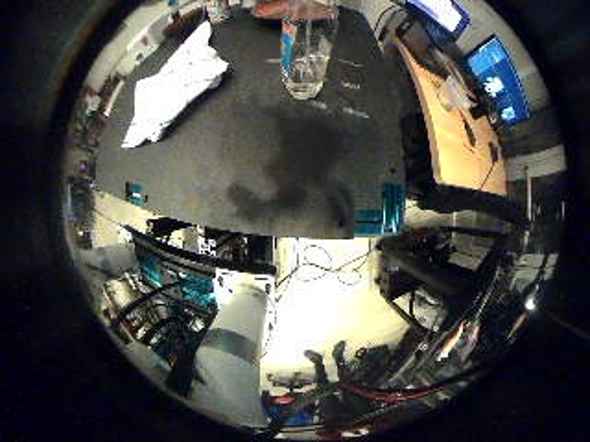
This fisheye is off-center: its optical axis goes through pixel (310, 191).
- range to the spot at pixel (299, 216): 19.3 cm
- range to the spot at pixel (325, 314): 100.3 cm
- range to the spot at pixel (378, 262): 112.5 cm
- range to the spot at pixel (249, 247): 60.7 cm
